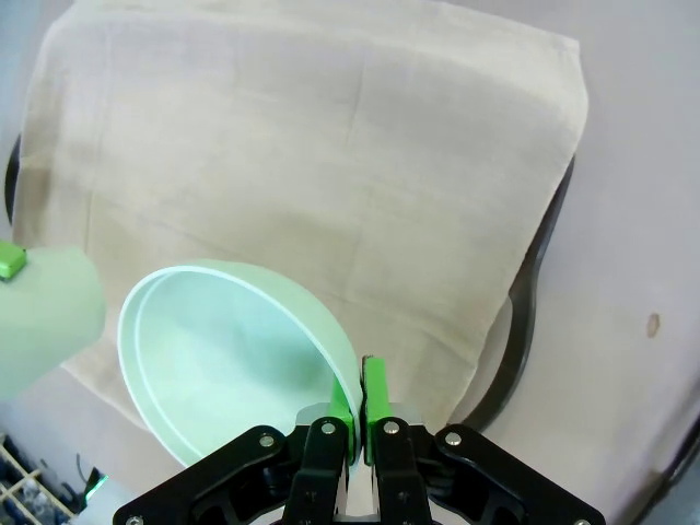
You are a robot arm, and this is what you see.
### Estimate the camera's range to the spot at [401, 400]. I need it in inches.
The spot at [401, 400] appears at a camera distance of 8.9 in.

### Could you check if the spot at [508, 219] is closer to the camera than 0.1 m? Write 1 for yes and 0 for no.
0

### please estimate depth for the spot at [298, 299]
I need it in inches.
The camera sees the spot at [298, 299] at a depth of 5.2 in.

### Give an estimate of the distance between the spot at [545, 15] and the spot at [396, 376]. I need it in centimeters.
The spot at [545, 15] and the spot at [396, 376] are 23.2 cm apart.

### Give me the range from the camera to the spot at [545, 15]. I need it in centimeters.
Along the camera's viewing axis, the spot at [545, 15] is 17.6 cm out.

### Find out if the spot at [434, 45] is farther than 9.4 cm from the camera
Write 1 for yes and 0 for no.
1

